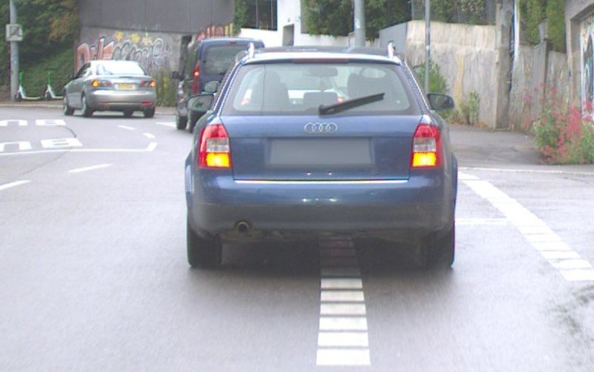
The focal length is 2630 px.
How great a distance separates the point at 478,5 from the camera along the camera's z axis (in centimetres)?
5282

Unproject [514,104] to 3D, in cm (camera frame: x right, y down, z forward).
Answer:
(397, -147, 4787)

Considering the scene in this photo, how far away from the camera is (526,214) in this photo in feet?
69.8

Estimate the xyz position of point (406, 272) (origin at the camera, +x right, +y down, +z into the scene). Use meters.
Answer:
(0.67, 0.53, 16.19)

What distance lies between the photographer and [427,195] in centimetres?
1567

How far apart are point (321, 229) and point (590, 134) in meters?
18.4

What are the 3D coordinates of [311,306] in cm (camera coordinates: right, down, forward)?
(8, 68, 1494)

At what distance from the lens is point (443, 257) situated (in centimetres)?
1679

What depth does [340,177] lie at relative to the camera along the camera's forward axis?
15667 mm

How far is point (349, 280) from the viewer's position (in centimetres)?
1607

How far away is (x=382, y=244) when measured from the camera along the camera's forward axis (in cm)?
1566

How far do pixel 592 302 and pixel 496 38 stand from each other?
3573 cm

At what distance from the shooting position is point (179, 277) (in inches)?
635

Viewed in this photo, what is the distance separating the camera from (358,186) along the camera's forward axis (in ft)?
51.3
